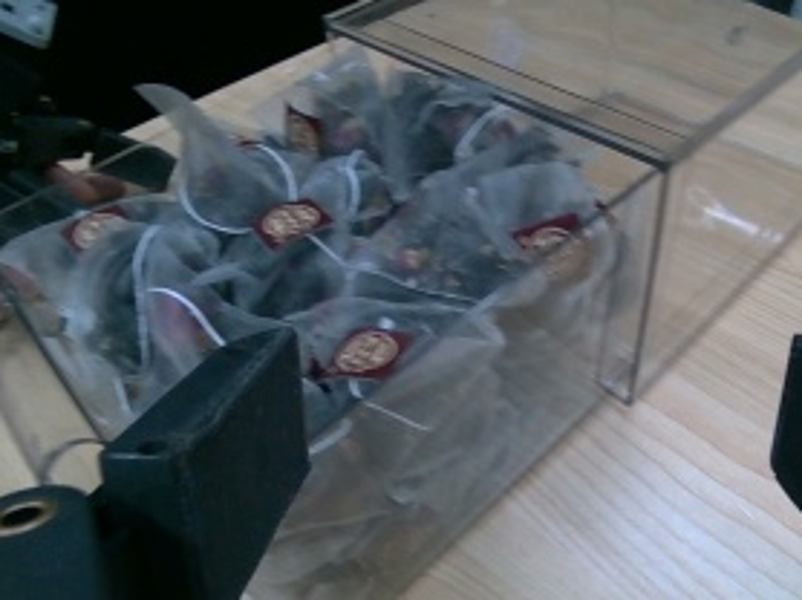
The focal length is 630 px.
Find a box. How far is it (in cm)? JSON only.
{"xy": [702, 99], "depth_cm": 35.6}
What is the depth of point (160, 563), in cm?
6.5
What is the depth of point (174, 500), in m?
0.063
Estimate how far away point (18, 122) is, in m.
0.278
